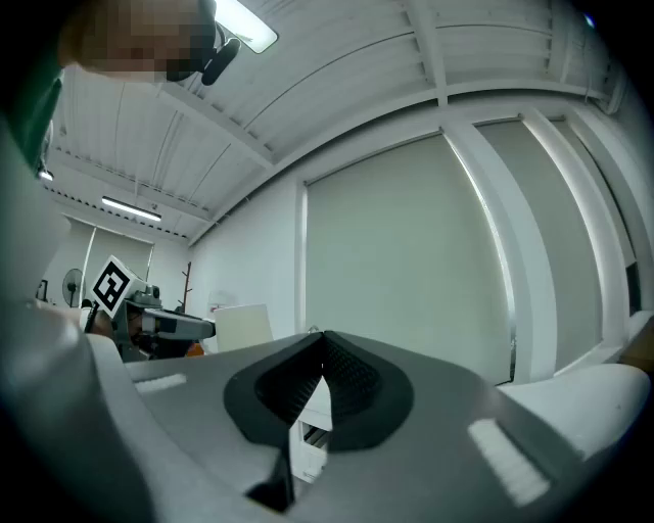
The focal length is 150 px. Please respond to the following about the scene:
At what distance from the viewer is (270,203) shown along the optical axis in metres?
1.931

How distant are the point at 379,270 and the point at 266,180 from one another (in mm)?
1917

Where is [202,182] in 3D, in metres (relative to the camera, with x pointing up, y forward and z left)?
(1.271, 2.037, 2.046)

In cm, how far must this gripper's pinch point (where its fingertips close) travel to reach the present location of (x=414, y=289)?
110.6

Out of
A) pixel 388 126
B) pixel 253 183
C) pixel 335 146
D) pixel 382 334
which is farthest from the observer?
pixel 253 183

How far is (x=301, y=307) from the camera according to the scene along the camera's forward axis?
4.673ft

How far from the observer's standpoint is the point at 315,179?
5.988ft

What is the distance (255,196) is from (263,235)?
2.771ft

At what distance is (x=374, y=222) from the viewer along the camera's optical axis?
4.221ft

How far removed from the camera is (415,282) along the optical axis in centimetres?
100.0

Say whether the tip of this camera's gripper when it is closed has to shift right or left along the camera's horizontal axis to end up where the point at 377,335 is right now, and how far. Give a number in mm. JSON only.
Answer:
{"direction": "right", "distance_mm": 397}

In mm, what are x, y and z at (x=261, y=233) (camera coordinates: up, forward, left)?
(315, 1876, 814)

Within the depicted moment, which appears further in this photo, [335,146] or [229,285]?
[229,285]

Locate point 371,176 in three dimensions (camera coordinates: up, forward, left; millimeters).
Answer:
(827, 1418, -469)

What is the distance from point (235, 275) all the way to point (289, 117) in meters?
2.117

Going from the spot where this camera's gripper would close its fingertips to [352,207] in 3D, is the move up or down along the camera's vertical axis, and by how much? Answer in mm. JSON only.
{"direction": "up", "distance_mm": 542}

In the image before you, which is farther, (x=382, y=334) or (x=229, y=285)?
(x=229, y=285)

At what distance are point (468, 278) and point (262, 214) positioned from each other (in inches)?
89.98

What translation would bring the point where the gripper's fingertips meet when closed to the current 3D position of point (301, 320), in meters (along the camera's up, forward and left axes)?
(-0.531, 1.275, 0.208)

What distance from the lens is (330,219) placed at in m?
1.554

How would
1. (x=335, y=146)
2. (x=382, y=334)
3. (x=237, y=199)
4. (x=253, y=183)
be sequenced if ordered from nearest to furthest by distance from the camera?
(x=382, y=334), (x=335, y=146), (x=253, y=183), (x=237, y=199)

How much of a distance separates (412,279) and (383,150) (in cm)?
135.2

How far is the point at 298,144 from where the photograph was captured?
159.3 centimetres

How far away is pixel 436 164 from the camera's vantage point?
107.7 cm

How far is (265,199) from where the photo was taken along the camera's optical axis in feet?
6.671

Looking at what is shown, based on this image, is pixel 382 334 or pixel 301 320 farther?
pixel 301 320

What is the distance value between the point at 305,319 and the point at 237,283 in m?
1.161
